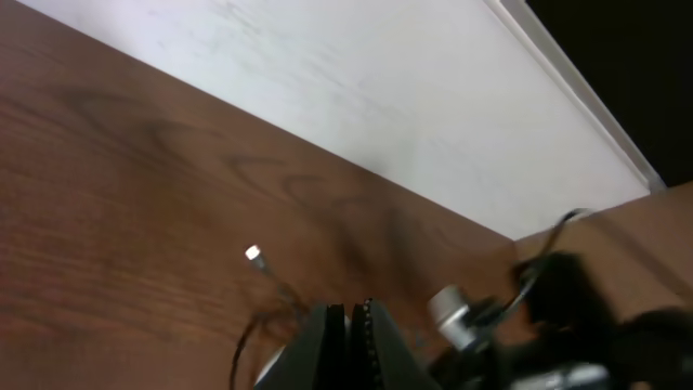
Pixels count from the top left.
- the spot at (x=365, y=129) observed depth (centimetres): 61.7
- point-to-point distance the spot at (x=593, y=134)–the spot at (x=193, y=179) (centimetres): 69.3
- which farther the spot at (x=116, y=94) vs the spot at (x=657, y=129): spot at (x=657, y=129)
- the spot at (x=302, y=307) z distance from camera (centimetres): 49.7
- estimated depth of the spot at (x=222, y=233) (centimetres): 46.2
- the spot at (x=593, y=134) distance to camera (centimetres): 64.9
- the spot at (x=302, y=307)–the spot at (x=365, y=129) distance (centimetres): 31.3
